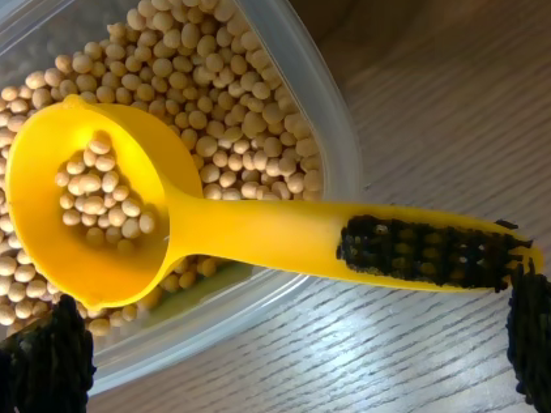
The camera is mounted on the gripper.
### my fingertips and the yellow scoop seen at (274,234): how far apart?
2.9 centimeters

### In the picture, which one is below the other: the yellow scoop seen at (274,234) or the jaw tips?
the jaw tips

